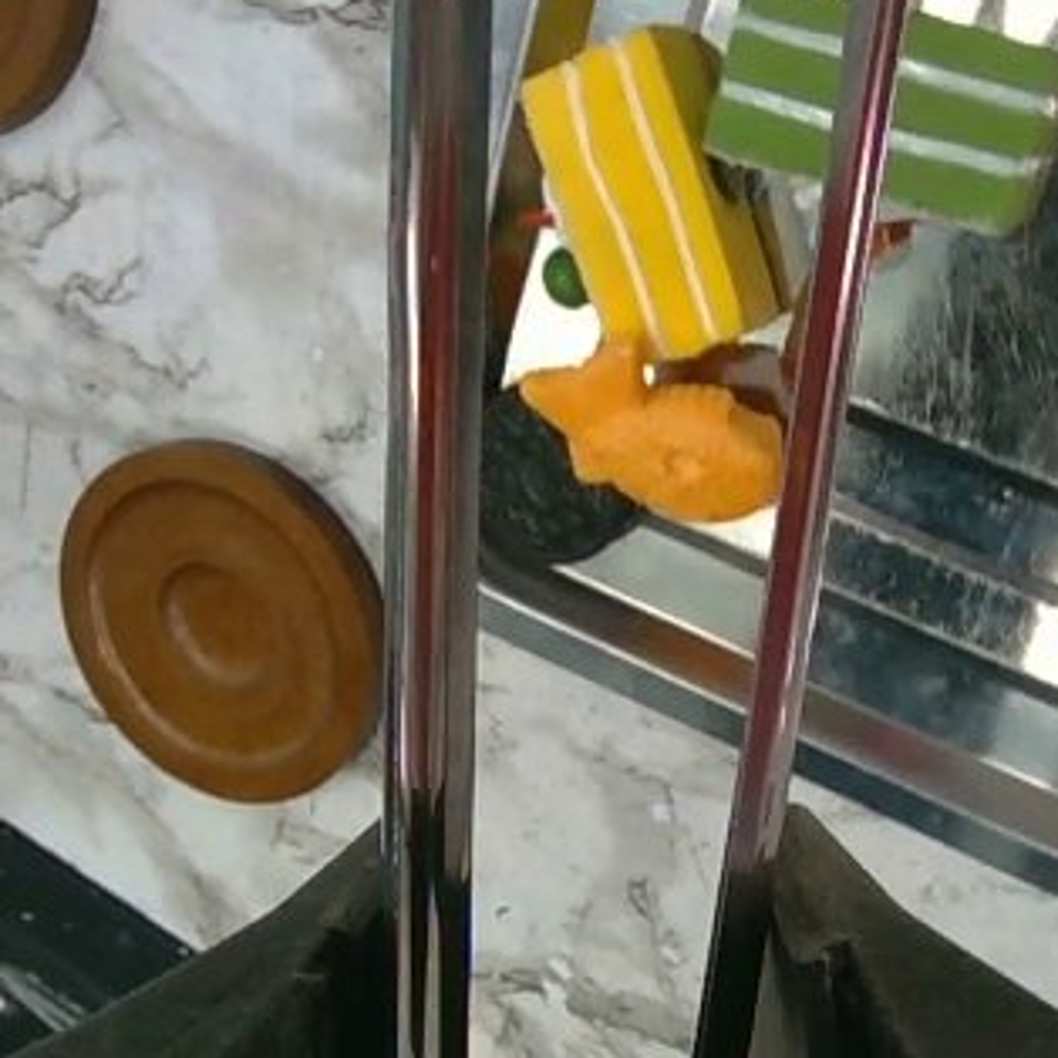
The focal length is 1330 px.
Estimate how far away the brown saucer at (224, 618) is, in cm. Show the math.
True size ≈ 10.7 cm
Opposite edges: (126, 459), (326, 779)
Size in the image = √((326 - 126)² + (779 - 459)²) = 377 px
Depth = focal length · true size / size in the image = 1330 · 10.7 / 377 = 37.7 cm
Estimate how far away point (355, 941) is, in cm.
10.0
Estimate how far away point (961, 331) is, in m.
0.290
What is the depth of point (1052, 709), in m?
0.313
